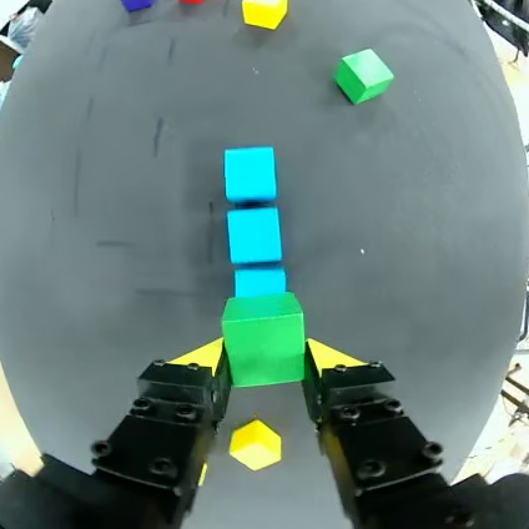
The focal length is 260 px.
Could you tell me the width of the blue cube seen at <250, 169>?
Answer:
about 0.030 m
